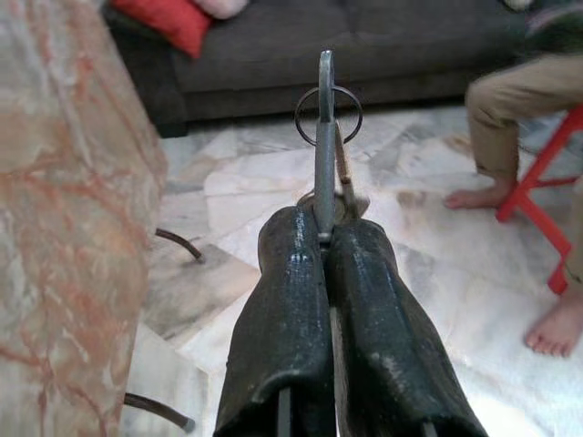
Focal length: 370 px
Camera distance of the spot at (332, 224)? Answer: 9.4 cm
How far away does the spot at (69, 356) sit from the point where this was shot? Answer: 52.4 cm
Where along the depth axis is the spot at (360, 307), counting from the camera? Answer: 6.3 cm
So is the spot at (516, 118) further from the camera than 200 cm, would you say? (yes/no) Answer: No
